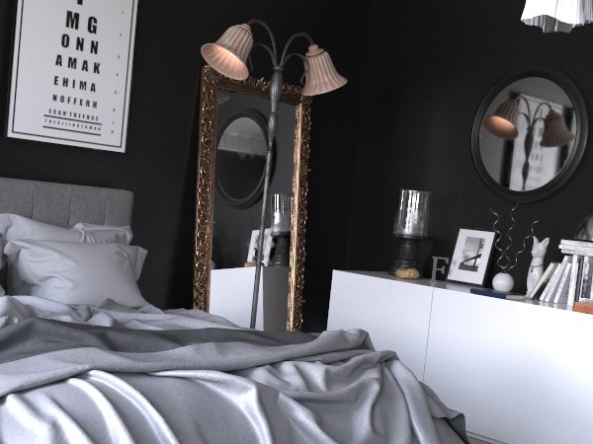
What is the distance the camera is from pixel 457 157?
6.29 metres

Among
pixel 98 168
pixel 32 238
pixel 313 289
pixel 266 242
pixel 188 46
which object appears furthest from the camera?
pixel 313 289

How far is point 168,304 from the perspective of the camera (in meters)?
5.96

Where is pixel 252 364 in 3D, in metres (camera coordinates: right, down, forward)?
(-0.17, 0.54, 3.33)

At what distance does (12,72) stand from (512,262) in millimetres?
3357

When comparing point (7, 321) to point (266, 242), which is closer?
point (7, 321)

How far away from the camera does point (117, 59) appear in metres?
5.52

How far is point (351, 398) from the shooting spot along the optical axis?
331 centimetres

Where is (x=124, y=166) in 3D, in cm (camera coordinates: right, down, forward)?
(-109, -35, 566)

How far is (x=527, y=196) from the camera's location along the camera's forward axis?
5755mm

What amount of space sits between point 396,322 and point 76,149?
2302mm

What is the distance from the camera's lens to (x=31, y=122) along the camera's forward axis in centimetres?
518

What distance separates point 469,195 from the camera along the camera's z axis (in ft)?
20.3

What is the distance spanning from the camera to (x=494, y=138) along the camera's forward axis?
601 cm

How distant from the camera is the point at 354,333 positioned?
13.0 feet

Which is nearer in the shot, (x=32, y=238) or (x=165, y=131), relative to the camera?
(x=32, y=238)

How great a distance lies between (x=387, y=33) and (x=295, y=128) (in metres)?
1.12

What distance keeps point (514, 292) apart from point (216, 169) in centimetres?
219

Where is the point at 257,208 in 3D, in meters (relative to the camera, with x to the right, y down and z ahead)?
(-0.28, -0.09, 6.27)

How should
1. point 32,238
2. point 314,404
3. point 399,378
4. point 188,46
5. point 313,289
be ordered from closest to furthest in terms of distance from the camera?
point 314,404
point 399,378
point 32,238
point 188,46
point 313,289

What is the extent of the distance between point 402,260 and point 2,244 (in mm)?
2783

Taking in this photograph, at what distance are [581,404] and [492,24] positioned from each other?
2.79 meters

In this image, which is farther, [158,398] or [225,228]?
[225,228]
